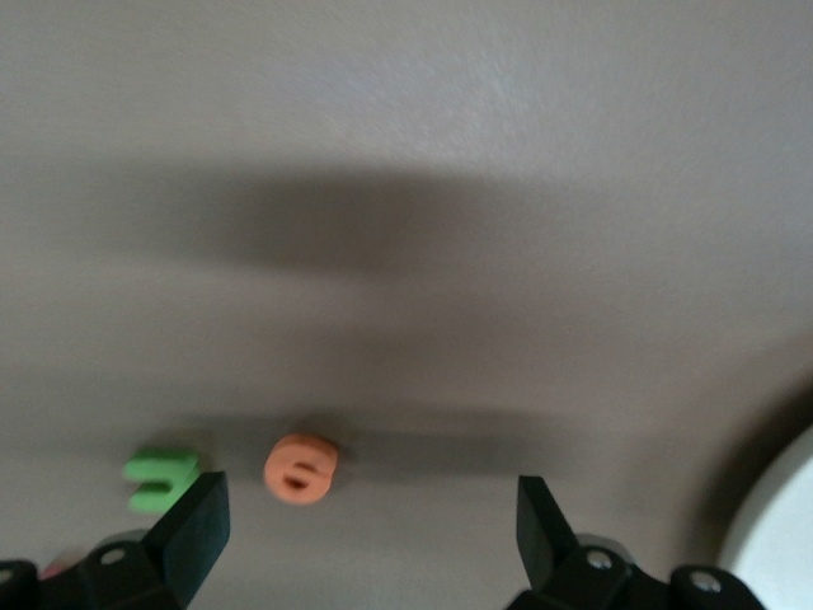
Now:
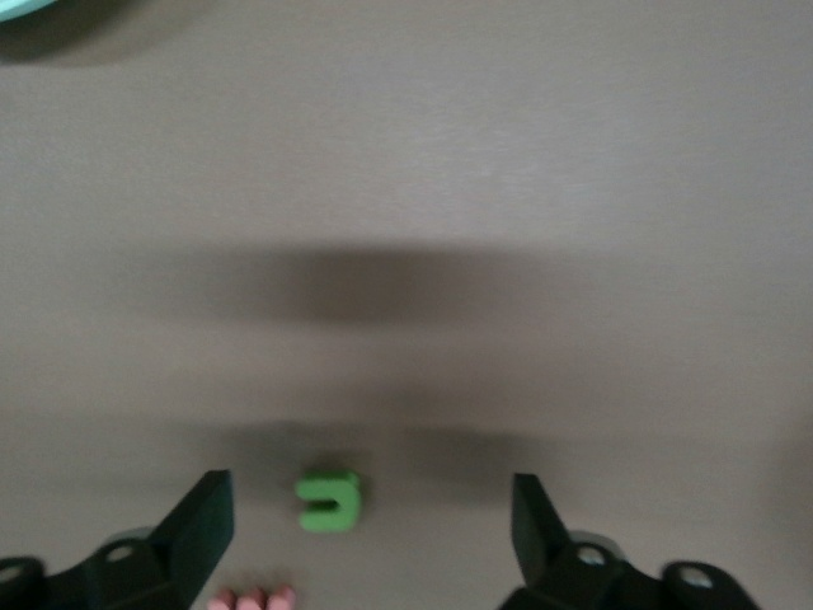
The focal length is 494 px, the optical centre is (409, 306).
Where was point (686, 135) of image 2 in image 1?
[564, 108]
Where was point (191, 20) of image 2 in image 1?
out of view
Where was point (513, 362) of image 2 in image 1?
[362, 347]
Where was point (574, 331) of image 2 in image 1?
[429, 317]
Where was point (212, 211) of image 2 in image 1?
[10, 149]
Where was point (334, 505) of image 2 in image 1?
[167, 484]
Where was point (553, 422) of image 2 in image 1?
[403, 412]
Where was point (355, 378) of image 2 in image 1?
[187, 352]
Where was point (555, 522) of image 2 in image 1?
on the gripper
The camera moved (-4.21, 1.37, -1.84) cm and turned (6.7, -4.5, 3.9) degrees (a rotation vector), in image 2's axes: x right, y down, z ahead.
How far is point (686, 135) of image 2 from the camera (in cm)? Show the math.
Same point in image 1: (564, 108)
Lens distortion: small
Without the rotation = (564, 108) rotated by (-6.7, 4.5, -3.9) degrees = (589, 157)
Parallax in x = 589 - 686 = -97 px
Pixels from centre = 589 - 409 = 180 px
Depth = (focal length * move right - pixels from centre * move ahead) / parallax = (494 * (-4.21) - 180 * (-1.84)) / (-97) = (-2079.74 - (-331.2)) / (-97) = -1748.54 / (-97) = 18.0 cm
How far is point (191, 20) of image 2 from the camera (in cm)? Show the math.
Same point in image 1: out of view, so can't triangulate
Depth by eye ≈ 17.8 cm
